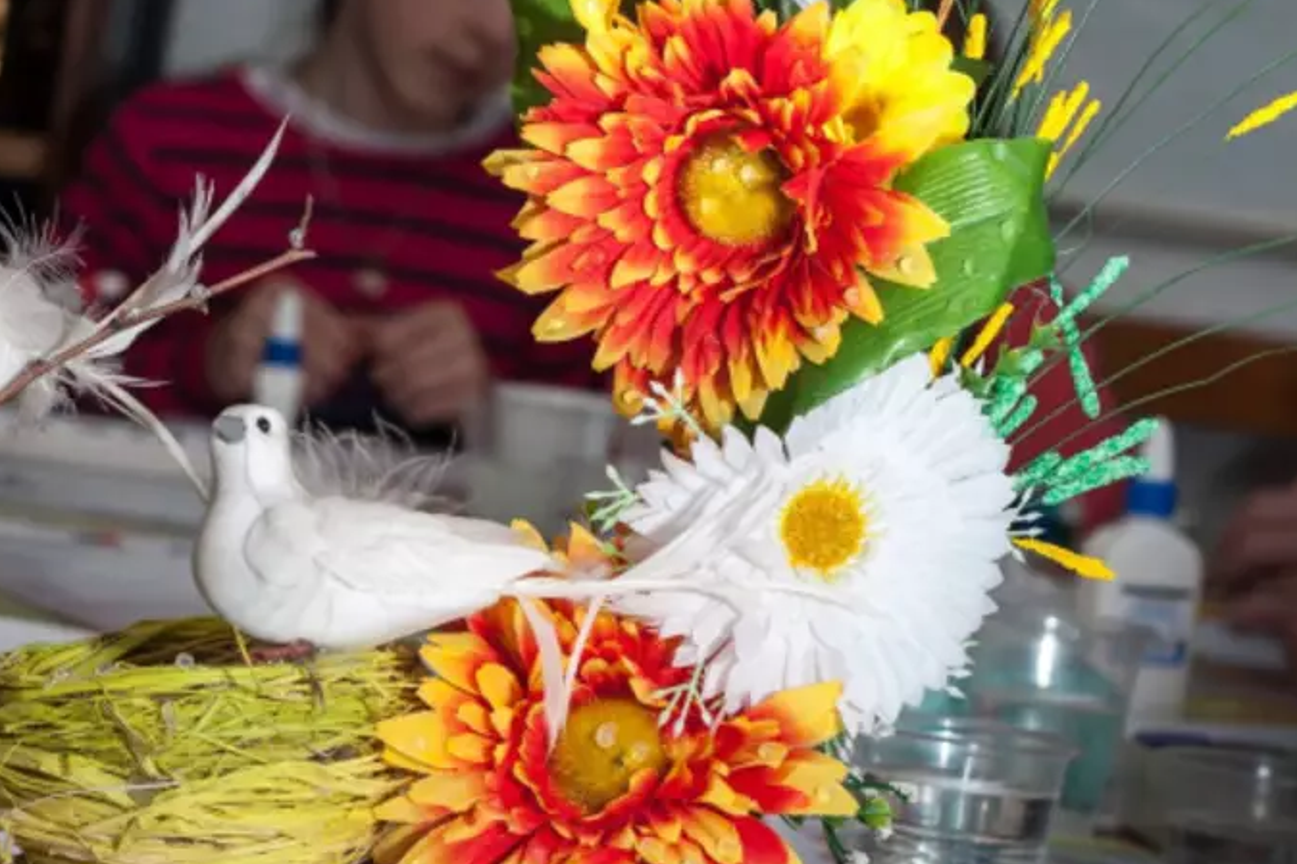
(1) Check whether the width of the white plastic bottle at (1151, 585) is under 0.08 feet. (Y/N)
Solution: N
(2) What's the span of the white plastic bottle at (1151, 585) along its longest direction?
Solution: 0.4 feet
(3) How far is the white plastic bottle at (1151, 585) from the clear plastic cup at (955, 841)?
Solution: 1.6 feet
